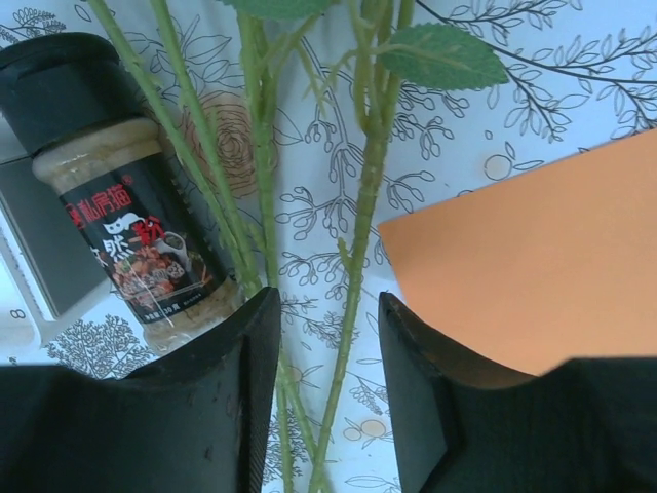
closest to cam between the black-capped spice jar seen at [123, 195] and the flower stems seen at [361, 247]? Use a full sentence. The black-capped spice jar seen at [123, 195] and the flower stems seen at [361, 247] differ in depth, and the closer of them is the black-capped spice jar.
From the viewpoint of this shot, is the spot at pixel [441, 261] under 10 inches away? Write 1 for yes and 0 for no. 1
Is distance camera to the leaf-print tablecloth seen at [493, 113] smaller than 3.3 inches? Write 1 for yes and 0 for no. 0
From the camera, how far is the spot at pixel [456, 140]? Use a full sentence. From where the picture was taken, the spot at pixel [456, 140] is about 5.4 inches away.
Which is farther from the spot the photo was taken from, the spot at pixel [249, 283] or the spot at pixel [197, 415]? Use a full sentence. Of the spot at pixel [249, 283] and the spot at pixel [197, 415], the one farther from the camera is the spot at pixel [249, 283].
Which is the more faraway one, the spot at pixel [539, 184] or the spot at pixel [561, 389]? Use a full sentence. Of the spot at pixel [539, 184] and the spot at pixel [561, 389], the one farther from the camera is the spot at pixel [539, 184].
